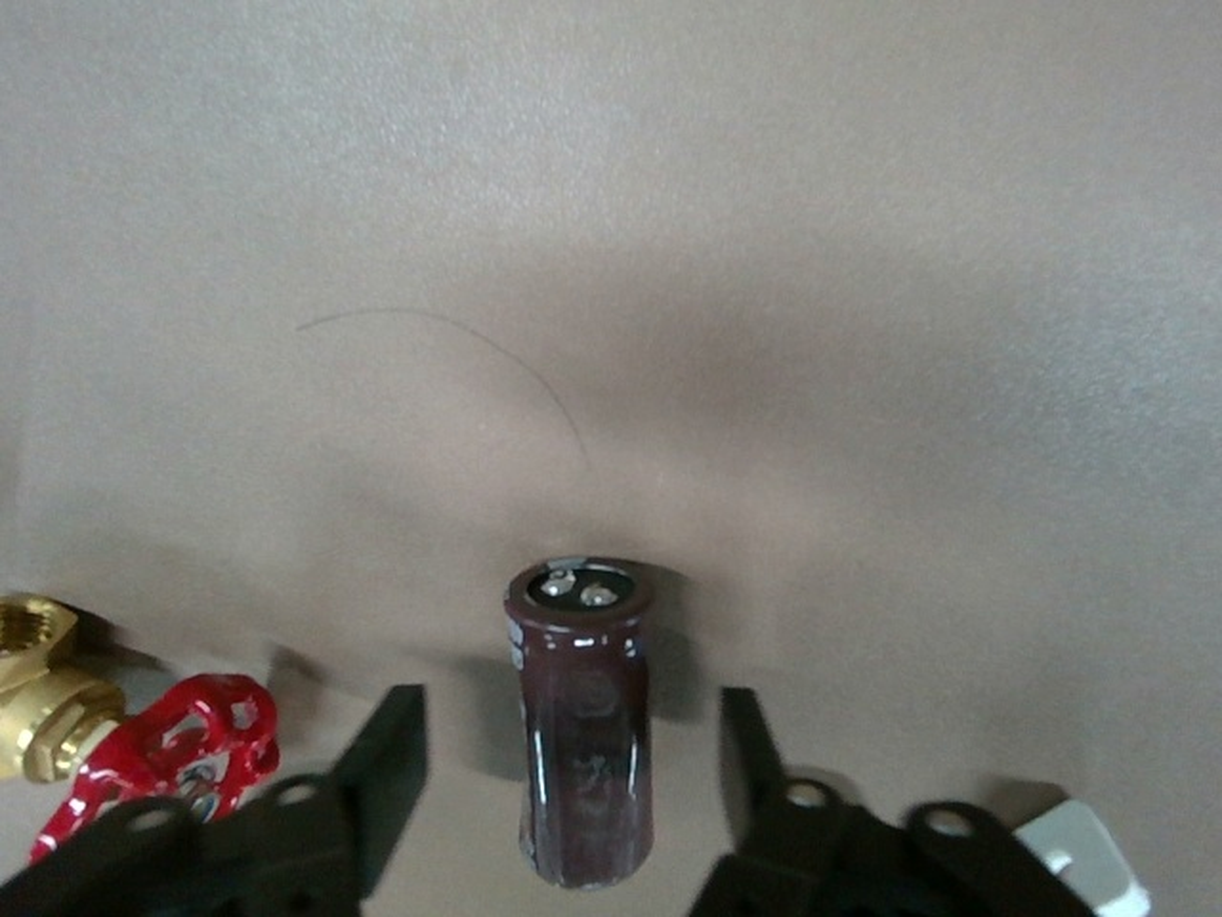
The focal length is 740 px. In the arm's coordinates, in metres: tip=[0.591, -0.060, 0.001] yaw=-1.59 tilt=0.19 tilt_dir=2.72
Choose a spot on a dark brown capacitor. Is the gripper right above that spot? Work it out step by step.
Dark brown capacitor: pixel (583, 747)
Where the gripper would land: (570, 746)
Error right in the image ≈ 0.006 m
Error up in the image ≈ 0.015 m
Image right, in the arm's axes = (cos(yaw), sin(yaw)) = (cos(-1.59), sin(-1.59)) = (-0.019, -1.000)
Image up, in the arm's axes = (-sin(yaw), cos(yaw)) = (1.000, -0.019)
Move = error right × image right + error up × image up = 0.006 × (-0.019, -1.000) + 0.015 × (1.000, -0.019) = (0.015, -0.006) m
Target = tip + move = (0.591, -0.060) + (0.015, -0.006) = (0.606, -0.066) m
Length of the move = √(0.015² + (-0.006)²) = 0.016 m
Lined up (within 0.02 m)? 0.016 < 0.02, so yes
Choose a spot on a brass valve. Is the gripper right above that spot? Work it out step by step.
Brass valve: pixel (48, 679)
Where the gripper would land: (570, 746)
Error right in the image ≈ -0.112 m
Error up in the image ≈ 0.019 m
Image right, in the arm's axes = (cos(yaw), sin(yaw)) = (cos(-1.59), sin(-1.59)) = (-0.019, -1.000)
Image up, in the arm's axes = (-sin(yaw), cos(yaw)) = (1.000, -0.019)
Move = error right × image right + error up × image up = -0.112 × (-0.019, -1.000) + 0.019 × (1.000, -0.019) = (0.021, 0.112) m
Target = tip + move = (0.591, -0.060) + (0.021, 0.112) = (0.612, 0.052) m
Length of the move = √(0.021² + 0.112²) = 0.114 m
Lined up (within 0.02 m)? 0.114 ≥ 0.02, so no
